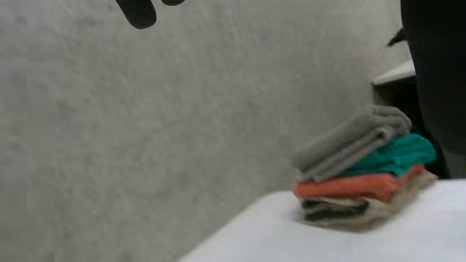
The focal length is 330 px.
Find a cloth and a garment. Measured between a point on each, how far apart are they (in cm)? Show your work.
Cloth: at (374, 127), depth ≈ 59.3 cm
Garment: at (410, 149), depth ≈ 61.5 cm
Offset in the image plane ≈ 8.5 cm
Depth offset = 61.5 − 59.3 = 2.2 cm
Distance = √(offset in the image plane² + depth offset²) = √(8.5² + 2.2²) = 8.8 cm
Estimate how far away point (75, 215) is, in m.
0.617
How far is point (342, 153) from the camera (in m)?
0.625
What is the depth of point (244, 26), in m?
1.092
